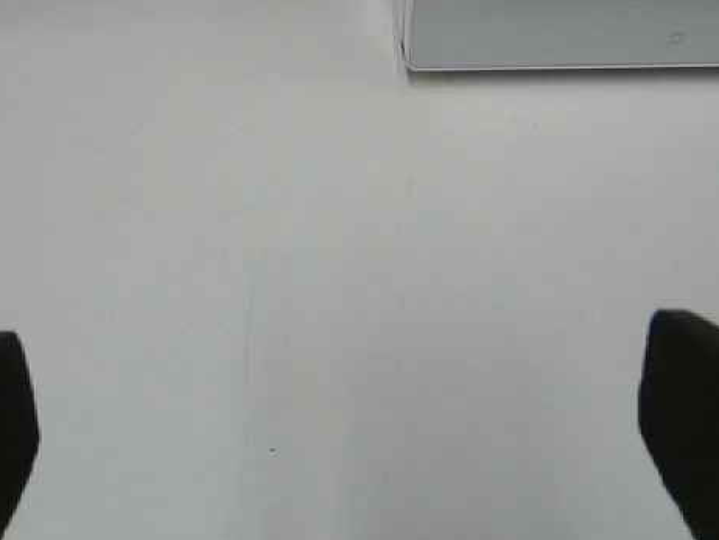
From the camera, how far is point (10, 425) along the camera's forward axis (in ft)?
0.376

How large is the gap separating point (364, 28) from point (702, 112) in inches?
9.66

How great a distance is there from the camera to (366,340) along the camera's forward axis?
1.360ft

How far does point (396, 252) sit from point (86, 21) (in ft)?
1.077

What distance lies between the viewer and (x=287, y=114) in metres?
0.520

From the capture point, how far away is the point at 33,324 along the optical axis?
0.421m

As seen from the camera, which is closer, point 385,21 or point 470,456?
point 470,456

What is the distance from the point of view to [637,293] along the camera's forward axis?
0.431 m

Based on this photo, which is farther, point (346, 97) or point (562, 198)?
point (346, 97)

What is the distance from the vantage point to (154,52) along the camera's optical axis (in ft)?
1.841

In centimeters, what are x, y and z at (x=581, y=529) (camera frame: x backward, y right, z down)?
(-35.8, 9.8, 11.4)

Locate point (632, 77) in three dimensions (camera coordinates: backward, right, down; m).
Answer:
(-0.536, 0.191, -0.135)

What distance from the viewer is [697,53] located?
1.691ft

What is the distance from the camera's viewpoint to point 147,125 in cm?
51.3

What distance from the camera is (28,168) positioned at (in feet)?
1.610

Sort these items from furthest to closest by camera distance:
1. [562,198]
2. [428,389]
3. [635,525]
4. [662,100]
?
[662,100] → [562,198] → [428,389] → [635,525]

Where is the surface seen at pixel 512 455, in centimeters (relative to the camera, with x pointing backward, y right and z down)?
(-37.7, 7.2, 8.7)

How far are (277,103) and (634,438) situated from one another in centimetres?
30.7

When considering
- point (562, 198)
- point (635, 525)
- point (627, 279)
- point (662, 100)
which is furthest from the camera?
point (662, 100)

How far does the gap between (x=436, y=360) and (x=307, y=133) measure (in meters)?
0.187

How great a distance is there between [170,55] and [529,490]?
0.390m

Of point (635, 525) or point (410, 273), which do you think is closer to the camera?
point (635, 525)
